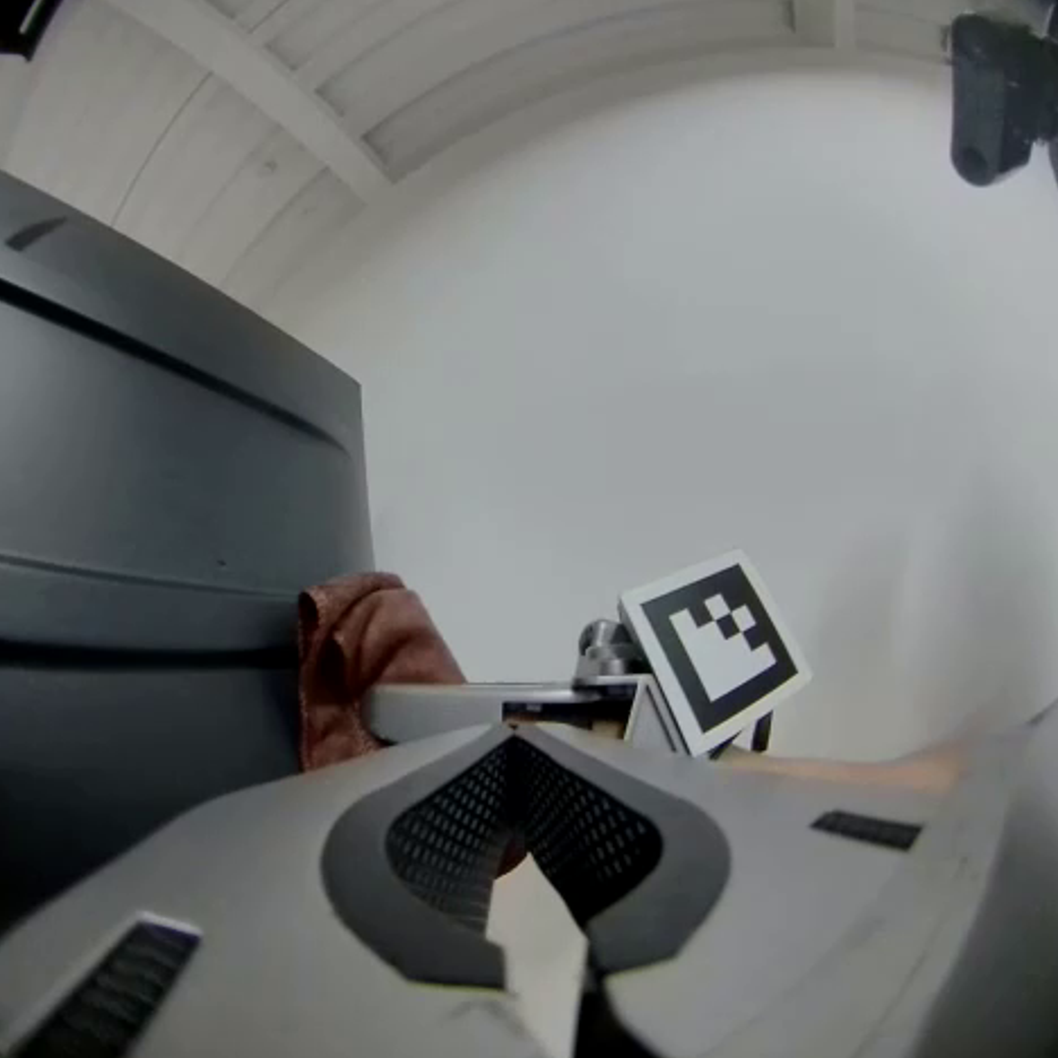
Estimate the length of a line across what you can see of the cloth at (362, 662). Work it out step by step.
Physical size ≈ 7.5 cm
Edges: (298, 684), (442, 636)
Size in the image = √((442 − 298)² + (684 − 636)²) = 152 px
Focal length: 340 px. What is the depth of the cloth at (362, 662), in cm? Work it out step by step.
Depth = focal length × physical size ÷ size in the image = 340 × 7.5 ÷ 152 = 16.8 cm
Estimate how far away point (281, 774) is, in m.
0.118
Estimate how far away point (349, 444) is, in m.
0.233
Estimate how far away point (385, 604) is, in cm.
17.1
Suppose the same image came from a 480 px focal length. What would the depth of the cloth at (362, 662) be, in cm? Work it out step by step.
Depth = focal length × physical size ÷ size in the image = 480 × 7.5 ÷ 152 = 23.7 cm
